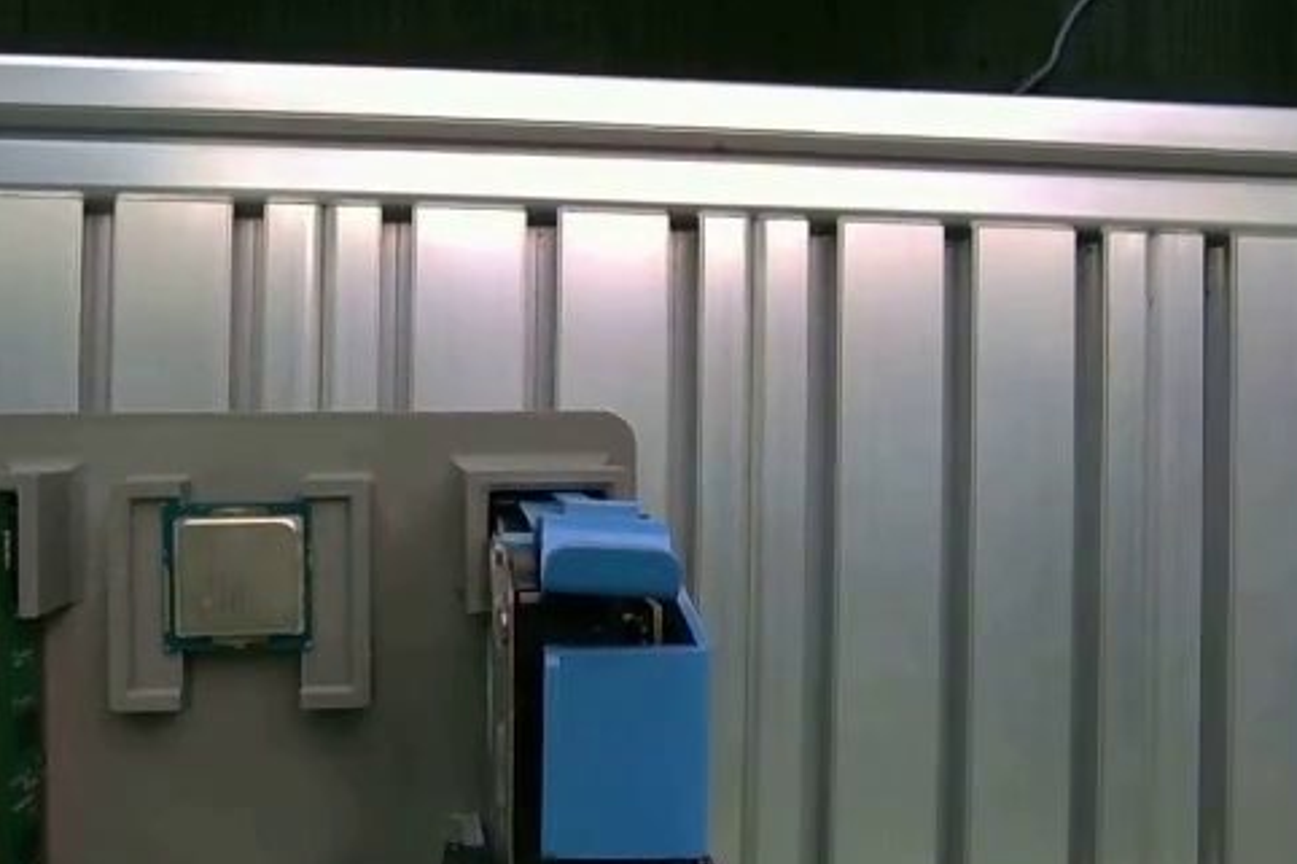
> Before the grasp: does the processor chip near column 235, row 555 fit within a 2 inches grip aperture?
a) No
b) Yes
b
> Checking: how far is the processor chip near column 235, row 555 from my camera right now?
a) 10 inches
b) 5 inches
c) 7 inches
a
